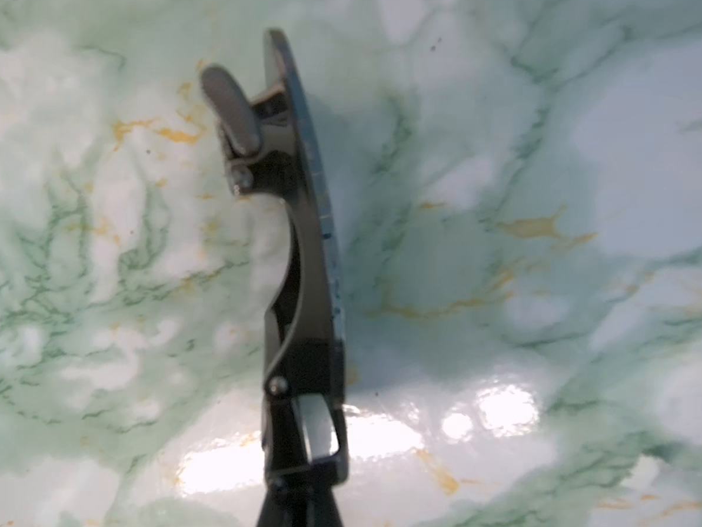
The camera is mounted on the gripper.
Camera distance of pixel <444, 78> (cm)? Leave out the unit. 10.4
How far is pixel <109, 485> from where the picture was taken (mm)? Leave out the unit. 126
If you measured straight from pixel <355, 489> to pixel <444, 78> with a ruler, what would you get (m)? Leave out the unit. 0.112
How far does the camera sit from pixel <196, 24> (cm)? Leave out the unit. 10.1
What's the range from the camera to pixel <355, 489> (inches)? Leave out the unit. 4.9
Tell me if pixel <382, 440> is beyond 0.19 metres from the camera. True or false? False
